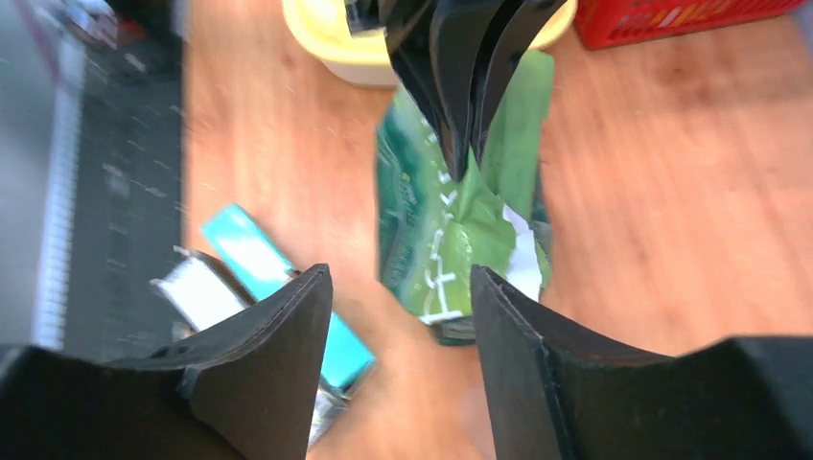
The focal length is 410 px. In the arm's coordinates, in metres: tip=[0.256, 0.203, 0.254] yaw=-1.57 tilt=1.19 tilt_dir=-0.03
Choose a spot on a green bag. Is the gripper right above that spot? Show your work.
Green bag: at (452, 225)
Spot straight below the gripper: (385, 327)
Offset right in the picture ≈ 0.030 m
Offset up in the picture ≈ 0.039 m
Picture right, in the arm's axes = (cos(yaw), sin(yaw)) = (cos(-1.57), sin(-1.57)) = (0.001, -1.000)
Picture up, in the arm's axes = (-sin(yaw), cos(yaw)) = (1.000, 0.001)
Move = offset right × picture right + offset up × picture up = 0.030 × (0.001, -1.000) + 0.039 × (1.000, 0.001) = (0.039, -0.030) m
Target = tip + move = (0.256, 0.203) + (0.039, -0.030) = (0.295, 0.173) m
Distance to move = √(0.039² + (-0.030)²) = 0.049 m
Lined up (within 0.02 m)? 0.049 ≥ 0.02, so no
